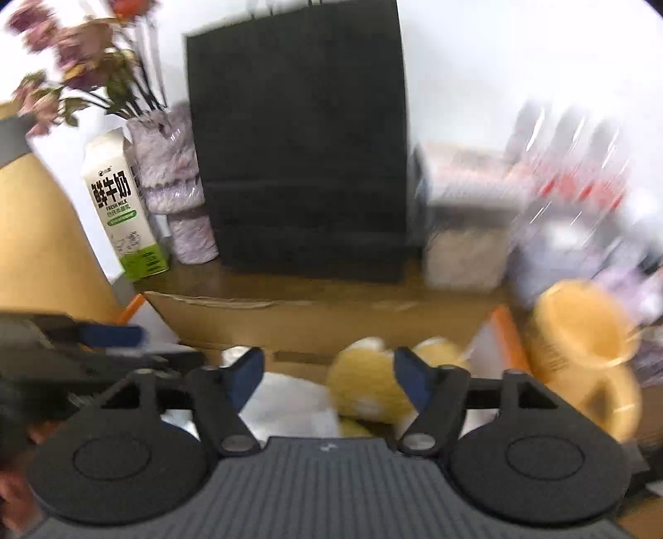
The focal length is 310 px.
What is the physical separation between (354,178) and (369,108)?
0.248ft

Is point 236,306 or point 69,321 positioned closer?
point 69,321

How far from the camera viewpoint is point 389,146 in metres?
0.273

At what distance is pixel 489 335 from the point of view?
0.693 feet

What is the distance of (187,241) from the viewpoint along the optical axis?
1.377ft

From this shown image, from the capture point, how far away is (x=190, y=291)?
39.0 centimetres

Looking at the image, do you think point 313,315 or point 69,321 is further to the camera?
point 313,315

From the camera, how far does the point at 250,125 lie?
0.978 ft

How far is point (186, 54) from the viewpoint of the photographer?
0.260 meters

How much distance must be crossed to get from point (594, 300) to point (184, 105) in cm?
48.6

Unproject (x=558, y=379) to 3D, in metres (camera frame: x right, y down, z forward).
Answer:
(0.171, 0.076, 0.177)

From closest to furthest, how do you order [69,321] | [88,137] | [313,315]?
1. [69,321]
2. [313,315]
3. [88,137]

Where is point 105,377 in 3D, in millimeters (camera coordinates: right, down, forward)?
(-95, 42, 100)

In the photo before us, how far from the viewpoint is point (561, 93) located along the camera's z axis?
0.258 metres

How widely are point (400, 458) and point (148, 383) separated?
0.070 metres

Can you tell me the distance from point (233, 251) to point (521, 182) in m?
0.353

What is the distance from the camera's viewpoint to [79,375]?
9.3 cm

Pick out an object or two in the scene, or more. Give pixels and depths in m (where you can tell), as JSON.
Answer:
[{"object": "plush toy", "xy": [369, 386], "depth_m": 0.201}, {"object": "purple vase", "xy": [170, 174], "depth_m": 0.346}, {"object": "box", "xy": [290, 324], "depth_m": 0.259}, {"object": "tan jug", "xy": [42, 249]}, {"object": "milk carton", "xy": [120, 207], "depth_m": 0.359}]
